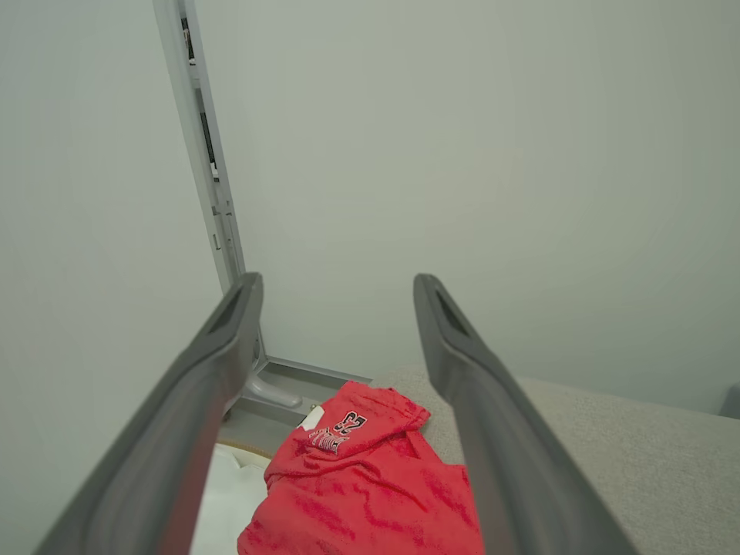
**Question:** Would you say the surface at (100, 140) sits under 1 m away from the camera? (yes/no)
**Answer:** Yes

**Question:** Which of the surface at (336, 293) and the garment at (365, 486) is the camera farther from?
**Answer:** I think the surface at (336, 293).

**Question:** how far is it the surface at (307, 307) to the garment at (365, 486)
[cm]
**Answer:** Best guess: 56.0 cm.

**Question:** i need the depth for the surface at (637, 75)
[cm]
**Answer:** I'd say 51.7 cm.

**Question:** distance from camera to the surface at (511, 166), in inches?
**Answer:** Its depth is about 24.2 in.

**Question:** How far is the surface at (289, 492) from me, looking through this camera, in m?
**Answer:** Roughly 0.364 m.

